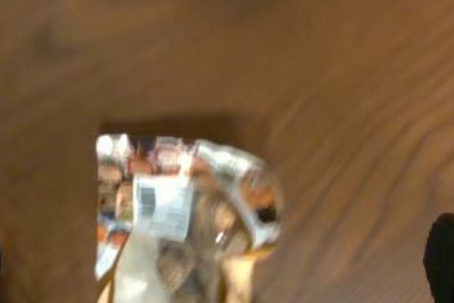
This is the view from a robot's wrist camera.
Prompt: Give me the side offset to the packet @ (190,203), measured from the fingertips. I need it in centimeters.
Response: Roughly 1.5 cm to the left.

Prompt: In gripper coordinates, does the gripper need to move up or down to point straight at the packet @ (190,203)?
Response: The gripper should go down.

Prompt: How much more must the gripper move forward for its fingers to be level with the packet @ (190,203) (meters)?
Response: The packet @ (190,203) is 0.157 m ahead.

